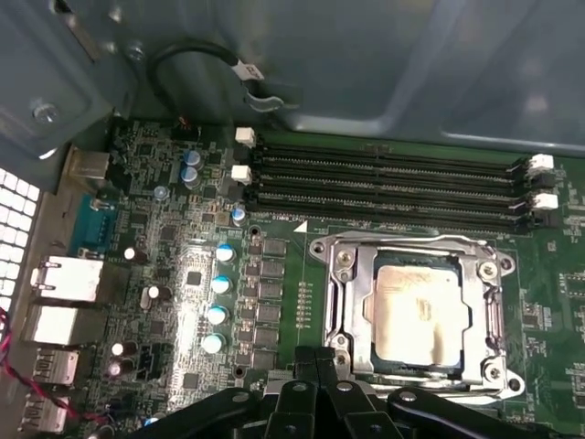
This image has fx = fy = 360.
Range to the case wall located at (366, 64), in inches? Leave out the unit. 5.8
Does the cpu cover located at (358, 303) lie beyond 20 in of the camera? no
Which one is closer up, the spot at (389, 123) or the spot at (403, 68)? spot at (403, 68)
